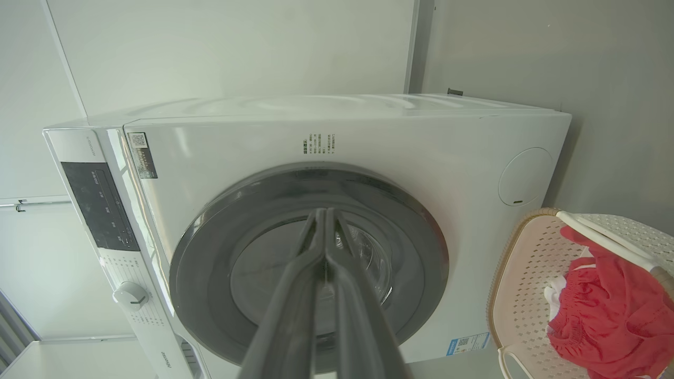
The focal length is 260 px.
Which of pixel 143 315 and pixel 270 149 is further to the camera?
pixel 143 315

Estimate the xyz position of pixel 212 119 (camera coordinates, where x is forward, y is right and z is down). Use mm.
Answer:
(360, -174, -125)

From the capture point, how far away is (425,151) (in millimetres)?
409

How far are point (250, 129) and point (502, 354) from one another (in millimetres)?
560

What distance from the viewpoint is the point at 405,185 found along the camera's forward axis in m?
0.43

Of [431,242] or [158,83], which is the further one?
[158,83]

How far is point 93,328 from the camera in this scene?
1.22 metres

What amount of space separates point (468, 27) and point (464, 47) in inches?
2.03

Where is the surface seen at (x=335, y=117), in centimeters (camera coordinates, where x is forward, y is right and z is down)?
(37.8, -0.3, -13.5)

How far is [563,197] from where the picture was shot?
47.6 cm

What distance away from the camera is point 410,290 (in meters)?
0.51

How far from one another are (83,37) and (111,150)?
739 millimetres

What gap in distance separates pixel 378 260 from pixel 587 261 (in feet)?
1.07

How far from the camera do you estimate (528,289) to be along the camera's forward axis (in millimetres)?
448

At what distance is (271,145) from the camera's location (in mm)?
376

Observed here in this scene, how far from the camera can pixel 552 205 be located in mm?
497

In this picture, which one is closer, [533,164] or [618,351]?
[618,351]

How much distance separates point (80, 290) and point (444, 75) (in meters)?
1.73

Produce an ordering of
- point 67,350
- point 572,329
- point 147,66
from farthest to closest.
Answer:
point 67,350 → point 147,66 → point 572,329

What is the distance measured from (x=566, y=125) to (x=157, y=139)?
635 mm

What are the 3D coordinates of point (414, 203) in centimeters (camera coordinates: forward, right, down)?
(42.7, 12.5, -1.1)

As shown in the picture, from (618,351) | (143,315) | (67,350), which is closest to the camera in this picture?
(618,351)

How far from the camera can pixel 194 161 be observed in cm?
37.2
